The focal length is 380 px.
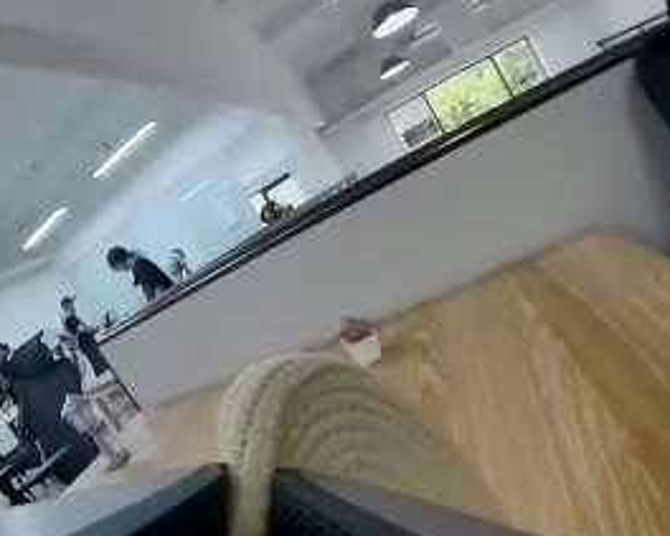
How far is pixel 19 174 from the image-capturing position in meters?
4.275

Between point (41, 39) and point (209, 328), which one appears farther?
point (41, 39)

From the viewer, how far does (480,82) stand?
5896 millimetres

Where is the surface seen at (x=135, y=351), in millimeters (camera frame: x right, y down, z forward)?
(-545, 233, 940)

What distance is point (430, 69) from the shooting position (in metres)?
5.908

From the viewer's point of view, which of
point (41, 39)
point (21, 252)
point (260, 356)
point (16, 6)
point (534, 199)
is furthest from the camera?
point (21, 252)

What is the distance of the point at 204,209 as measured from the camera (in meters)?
5.373

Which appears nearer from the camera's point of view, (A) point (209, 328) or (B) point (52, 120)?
(A) point (209, 328)

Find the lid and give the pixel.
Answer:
(323, 417)

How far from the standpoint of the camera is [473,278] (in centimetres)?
75.1

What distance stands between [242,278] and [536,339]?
58.8cm

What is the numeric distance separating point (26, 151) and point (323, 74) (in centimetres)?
479.3

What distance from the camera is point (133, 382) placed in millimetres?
978

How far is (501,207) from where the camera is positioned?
710 millimetres

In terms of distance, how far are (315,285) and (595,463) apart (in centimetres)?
60.3

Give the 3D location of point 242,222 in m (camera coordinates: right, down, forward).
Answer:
(-1.319, -0.673, 5.352)

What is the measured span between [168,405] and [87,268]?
6024 millimetres

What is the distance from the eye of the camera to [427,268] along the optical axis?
0.763m
